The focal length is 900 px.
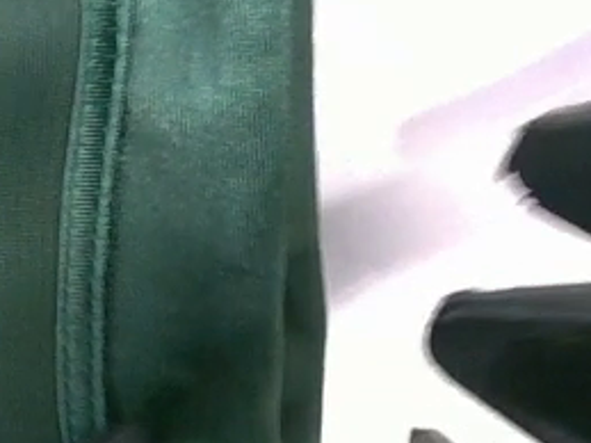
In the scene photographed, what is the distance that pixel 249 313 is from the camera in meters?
0.136

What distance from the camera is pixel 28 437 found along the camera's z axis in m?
0.134

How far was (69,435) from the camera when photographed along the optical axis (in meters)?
0.136

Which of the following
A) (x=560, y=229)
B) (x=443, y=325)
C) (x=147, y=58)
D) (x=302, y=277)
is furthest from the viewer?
(x=560, y=229)

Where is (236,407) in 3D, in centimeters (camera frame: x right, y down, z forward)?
(-1.0, 3.0, 14.1)

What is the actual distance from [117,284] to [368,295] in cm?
5.6

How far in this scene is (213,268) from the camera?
0.133 metres

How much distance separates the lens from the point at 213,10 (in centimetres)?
12.4

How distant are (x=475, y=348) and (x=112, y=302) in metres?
0.058

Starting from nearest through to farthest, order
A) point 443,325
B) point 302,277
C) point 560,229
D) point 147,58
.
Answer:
point 443,325
point 147,58
point 302,277
point 560,229

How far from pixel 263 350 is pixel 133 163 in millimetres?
35

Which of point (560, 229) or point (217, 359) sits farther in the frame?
point (560, 229)

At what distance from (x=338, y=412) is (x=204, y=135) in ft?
0.247

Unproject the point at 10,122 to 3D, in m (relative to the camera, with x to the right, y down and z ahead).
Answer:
(-0.038, -0.013, 0.124)

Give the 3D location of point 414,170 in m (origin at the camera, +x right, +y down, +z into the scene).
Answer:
(0.021, -0.009, 0.164)

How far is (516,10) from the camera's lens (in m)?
0.159

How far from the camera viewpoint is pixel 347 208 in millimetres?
164

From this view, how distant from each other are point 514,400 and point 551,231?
81mm

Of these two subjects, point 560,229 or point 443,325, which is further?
point 560,229

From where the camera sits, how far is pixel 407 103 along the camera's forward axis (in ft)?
0.523

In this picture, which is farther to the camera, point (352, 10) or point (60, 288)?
point (352, 10)

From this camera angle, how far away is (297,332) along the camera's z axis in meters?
0.151

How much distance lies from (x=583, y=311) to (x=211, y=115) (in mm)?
59
